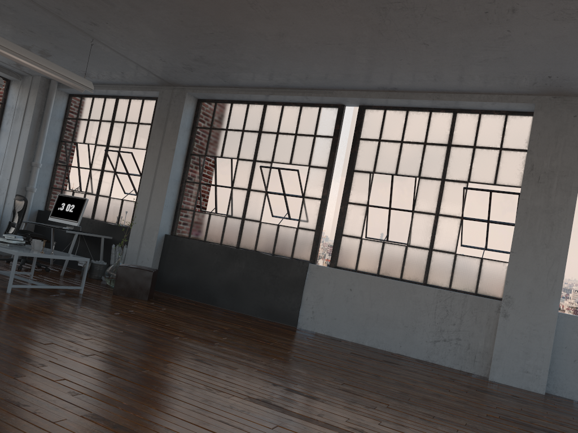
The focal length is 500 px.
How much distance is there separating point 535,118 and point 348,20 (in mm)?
2512

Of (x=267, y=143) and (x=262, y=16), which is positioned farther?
(x=267, y=143)

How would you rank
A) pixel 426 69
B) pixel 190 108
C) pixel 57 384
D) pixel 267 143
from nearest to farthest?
1. pixel 57 384
2. pixel 426 69
3. pixel 267 143
4. pixel 190 108

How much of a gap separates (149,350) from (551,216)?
4.40 m

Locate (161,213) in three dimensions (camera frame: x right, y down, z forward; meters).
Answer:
(-2.00, -0.26, 7.83)

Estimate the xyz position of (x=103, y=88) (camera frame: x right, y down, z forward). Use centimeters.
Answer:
(-323, -248, 873)

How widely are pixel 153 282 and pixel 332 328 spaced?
2.49m

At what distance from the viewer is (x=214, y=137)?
7971mm

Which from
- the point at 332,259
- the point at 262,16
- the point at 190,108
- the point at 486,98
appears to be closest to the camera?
the point at 262,16

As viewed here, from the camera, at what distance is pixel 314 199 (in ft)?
23.3

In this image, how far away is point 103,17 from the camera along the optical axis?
5807 millimetres

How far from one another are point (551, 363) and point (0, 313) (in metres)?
5.52

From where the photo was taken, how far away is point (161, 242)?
7918mm

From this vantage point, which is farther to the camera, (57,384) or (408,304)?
(408,304)

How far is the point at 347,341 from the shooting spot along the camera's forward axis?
6.44 meters

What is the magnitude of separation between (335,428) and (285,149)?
16.5ft

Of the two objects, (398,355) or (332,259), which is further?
(332,259)

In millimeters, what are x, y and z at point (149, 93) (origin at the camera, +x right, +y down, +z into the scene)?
(-2351, -2300, 8419)

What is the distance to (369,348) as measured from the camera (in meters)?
6.22

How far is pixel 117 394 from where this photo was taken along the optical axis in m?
2.84

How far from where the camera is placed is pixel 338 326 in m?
6.56

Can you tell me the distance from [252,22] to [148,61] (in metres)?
2.47

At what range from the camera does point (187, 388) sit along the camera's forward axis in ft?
10.5
